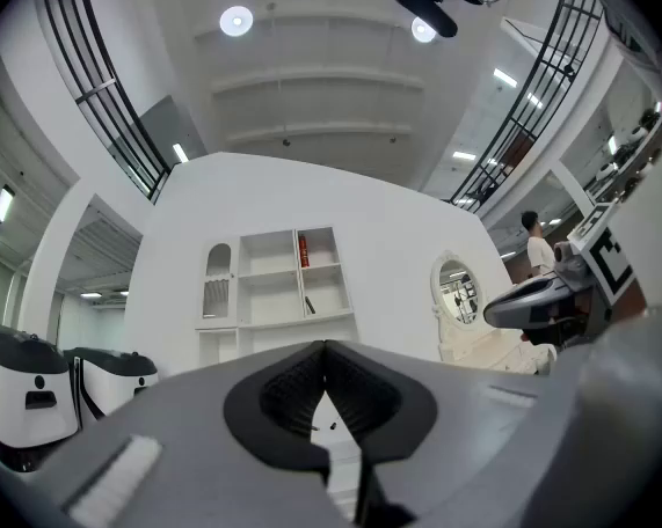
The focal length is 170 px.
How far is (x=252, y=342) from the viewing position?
1.100m

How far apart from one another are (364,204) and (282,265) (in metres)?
1.017

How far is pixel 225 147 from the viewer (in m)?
3.833

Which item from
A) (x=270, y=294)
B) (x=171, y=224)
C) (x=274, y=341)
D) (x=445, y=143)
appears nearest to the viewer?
(x=274, y=341)

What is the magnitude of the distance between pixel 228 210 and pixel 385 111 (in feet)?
14.819

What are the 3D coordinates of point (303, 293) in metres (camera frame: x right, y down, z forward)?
(-0.169, 0.181, 1.047)

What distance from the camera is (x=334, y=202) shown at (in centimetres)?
168.6

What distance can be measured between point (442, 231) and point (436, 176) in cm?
489.4

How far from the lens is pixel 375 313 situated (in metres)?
1.252

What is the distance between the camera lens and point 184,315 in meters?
1.133

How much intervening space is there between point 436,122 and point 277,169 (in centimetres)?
480.3

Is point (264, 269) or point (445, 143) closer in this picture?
point (264, 269)

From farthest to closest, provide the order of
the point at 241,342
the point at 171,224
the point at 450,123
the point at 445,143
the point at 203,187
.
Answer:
1. the point at 445,143
2. the point at 450,123
3. the point at 203,187
4. the point at 171,224
5. the point at 241,342

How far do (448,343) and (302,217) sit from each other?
1633mm

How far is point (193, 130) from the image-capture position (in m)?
2.595

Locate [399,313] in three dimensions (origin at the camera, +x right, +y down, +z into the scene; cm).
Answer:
(51.9, 37.6, 126.2)

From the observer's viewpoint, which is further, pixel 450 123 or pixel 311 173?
pixel 450 123

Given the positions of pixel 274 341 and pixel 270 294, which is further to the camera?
pixel 270 294

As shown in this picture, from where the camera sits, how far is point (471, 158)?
4399 millimetres

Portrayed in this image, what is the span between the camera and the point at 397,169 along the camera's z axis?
5.002 m

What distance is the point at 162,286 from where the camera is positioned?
1207mm

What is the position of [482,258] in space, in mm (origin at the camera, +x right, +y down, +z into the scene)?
(1615, -38, 1535)

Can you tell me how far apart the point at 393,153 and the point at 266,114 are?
374.7 centimetres
